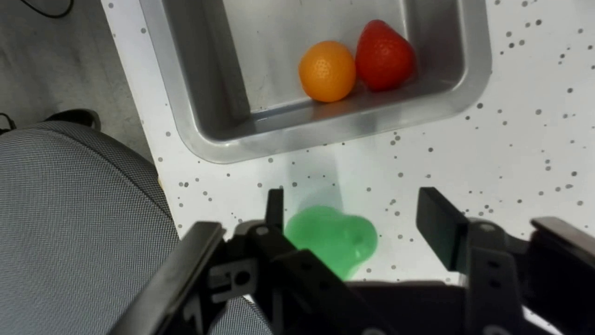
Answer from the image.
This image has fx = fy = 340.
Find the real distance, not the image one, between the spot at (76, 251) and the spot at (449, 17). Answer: Roughly 379 mm
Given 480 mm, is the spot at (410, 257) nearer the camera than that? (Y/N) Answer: Y
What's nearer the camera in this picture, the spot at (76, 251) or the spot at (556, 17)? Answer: The spot at (556, 17)
